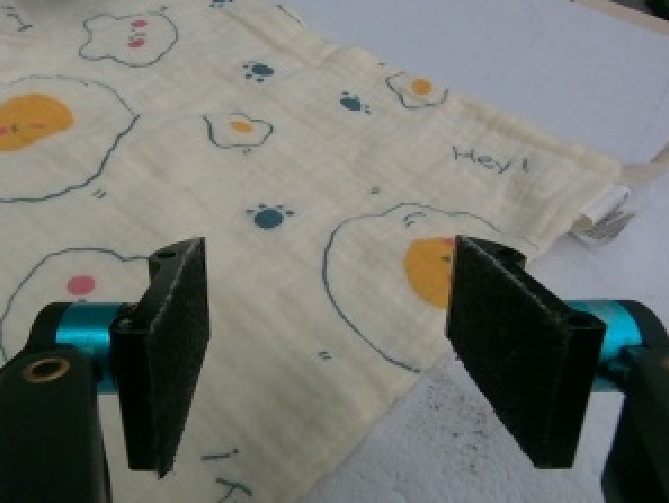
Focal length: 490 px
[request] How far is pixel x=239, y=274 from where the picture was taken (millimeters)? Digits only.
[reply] 167
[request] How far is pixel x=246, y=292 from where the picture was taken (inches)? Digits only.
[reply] 6
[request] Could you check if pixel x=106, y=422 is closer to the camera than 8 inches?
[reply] yep
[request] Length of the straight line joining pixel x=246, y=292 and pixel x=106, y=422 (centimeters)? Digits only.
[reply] 6
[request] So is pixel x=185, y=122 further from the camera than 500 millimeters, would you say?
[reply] nope
